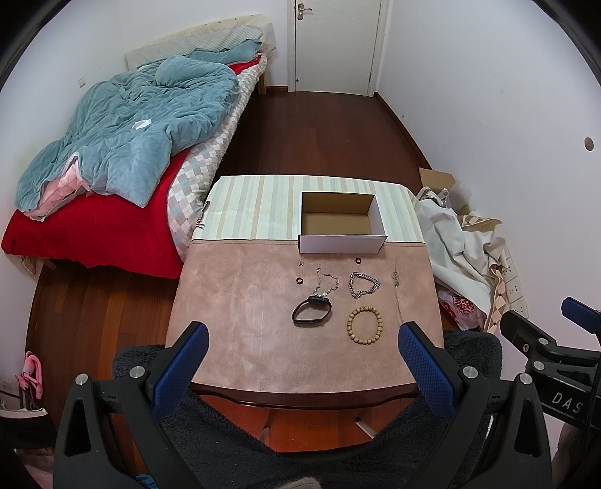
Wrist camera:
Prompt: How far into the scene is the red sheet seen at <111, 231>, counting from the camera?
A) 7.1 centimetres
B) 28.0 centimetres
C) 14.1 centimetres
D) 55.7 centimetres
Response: D

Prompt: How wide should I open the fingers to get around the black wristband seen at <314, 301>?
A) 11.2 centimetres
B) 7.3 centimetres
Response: B

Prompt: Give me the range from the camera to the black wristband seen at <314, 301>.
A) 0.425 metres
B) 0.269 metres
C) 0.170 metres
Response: A

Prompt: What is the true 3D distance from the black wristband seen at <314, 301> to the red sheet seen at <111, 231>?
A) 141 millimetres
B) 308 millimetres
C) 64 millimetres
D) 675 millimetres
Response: D

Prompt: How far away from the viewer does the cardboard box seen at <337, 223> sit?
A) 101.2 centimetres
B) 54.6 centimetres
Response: B

